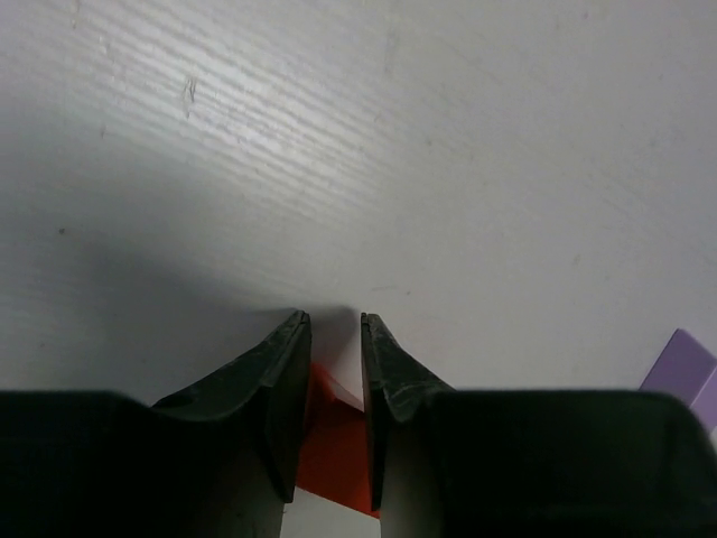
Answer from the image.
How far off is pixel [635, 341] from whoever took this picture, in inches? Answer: 8.7 in.
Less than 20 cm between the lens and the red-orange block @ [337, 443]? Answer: Yes.
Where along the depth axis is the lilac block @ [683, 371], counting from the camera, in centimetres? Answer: 21.9 cm.
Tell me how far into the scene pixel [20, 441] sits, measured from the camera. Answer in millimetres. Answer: 31 mm.
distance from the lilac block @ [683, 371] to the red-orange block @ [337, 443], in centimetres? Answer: 19.1 cm.
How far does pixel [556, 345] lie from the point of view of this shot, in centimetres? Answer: 20.0 cm.
